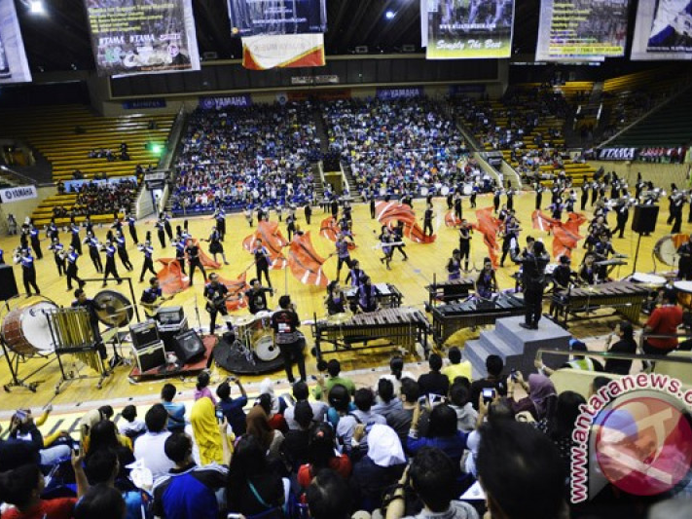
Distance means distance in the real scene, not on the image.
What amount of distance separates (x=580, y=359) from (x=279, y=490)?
4527 millimetres

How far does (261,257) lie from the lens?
11.6 metres

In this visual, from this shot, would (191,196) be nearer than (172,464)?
No

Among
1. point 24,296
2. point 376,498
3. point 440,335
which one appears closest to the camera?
point 376,498

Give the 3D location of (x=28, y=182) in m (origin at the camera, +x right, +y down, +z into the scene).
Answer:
(-21.26, -5.15, 27.52)

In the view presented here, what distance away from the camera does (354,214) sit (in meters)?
24.7

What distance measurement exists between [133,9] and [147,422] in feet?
40.6

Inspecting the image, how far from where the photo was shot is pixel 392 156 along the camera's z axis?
3364 cm

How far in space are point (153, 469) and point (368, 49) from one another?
3872cm

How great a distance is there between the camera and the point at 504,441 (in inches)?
59.2

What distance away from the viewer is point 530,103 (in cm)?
4018

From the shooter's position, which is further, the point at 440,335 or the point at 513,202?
the point at 513,202

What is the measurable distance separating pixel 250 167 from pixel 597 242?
2558 cm

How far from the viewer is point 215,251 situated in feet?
47.5

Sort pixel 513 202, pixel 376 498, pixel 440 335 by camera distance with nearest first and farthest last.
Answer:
pixel 376 498
pixel 440 335
pixel 513 202

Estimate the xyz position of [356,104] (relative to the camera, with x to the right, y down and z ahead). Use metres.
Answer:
(0.94, -13.91, 37.93)

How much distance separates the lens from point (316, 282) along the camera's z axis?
38.9ft

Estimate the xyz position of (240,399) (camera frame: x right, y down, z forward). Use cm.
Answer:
(-120, 160, 477)

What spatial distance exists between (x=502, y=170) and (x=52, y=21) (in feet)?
100

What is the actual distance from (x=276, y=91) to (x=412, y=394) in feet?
123

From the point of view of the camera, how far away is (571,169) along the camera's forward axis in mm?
33303

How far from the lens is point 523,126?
124 ft

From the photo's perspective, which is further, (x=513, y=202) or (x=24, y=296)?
(x=513, y=202)
